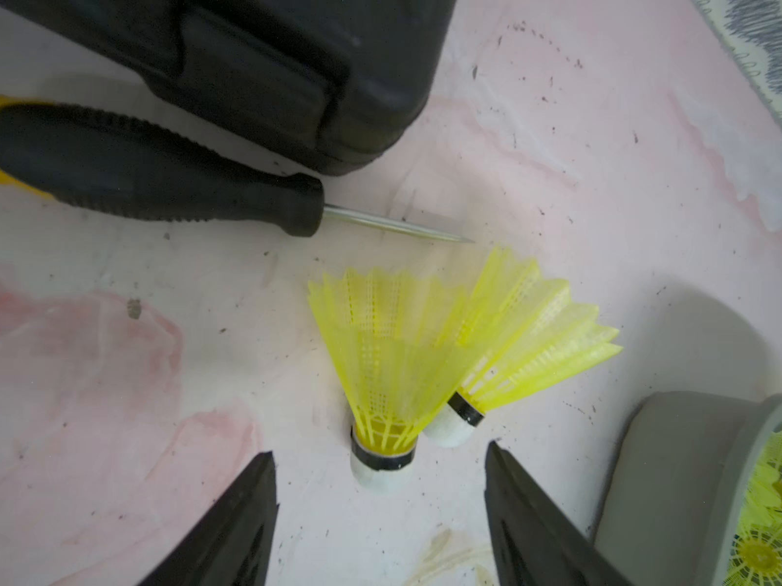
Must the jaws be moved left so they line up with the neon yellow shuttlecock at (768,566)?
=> no
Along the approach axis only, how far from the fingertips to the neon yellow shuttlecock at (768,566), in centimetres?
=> 7.5 cm
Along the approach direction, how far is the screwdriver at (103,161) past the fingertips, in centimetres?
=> 2.6 cm
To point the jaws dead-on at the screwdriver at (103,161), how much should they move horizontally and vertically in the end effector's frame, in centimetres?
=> 7.1 cm left, 7.6 cm up
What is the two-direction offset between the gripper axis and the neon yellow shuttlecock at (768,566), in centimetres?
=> 30.6 cm right, 21.6 cm down
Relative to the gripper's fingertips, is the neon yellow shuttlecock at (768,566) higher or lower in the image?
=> lower
